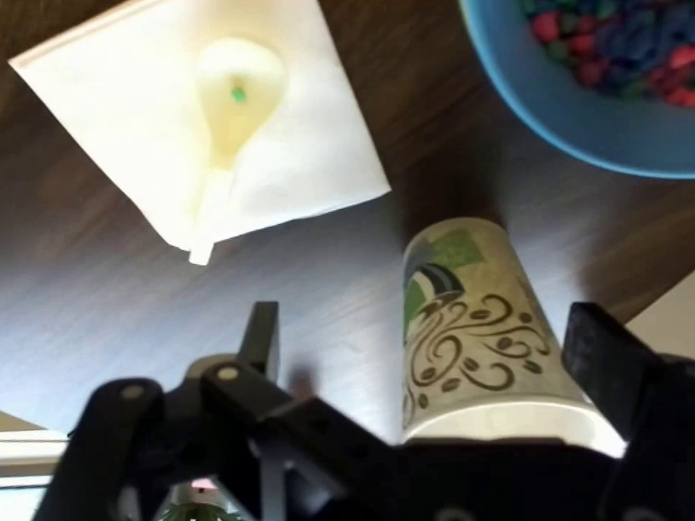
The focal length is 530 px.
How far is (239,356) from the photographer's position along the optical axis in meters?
0.126

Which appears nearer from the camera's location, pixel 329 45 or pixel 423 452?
pixel 423 452

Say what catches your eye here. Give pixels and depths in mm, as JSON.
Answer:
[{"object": "substance", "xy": [672, 44], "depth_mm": 162}, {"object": "white napkin", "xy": [317, 144], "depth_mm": 246}, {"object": "white spoon", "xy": [239, 71], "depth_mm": 217}, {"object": "bowl", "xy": [612, 142], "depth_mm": 170}, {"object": "paper cup", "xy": [470, 326], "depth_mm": 234}]

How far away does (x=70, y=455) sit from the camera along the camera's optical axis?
8.7 cm

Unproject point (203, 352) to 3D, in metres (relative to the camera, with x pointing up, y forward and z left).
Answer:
(-0.067, 0.382, 0.105)

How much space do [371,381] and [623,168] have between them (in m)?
0.293

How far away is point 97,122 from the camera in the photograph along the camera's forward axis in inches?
9.16

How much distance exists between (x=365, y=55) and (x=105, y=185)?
0.144 meters

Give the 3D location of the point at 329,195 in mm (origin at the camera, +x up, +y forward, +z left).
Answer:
(33, 271, 9)

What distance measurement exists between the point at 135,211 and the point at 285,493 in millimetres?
215

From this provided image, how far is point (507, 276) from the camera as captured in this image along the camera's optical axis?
0.259 m

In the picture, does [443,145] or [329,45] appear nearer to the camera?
[329,45]

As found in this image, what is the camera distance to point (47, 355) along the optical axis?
377 mm

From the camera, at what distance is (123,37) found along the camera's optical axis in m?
0.205

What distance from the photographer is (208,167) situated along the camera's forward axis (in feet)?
0.833

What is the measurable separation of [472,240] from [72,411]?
37.3cm

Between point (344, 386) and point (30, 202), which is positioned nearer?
point (30, 202)

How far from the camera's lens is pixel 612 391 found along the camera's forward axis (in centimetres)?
13.8
